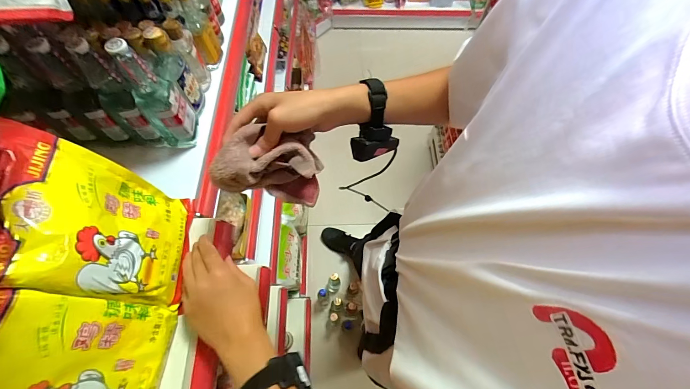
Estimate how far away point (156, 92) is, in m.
0.45
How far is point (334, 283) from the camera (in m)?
1.42
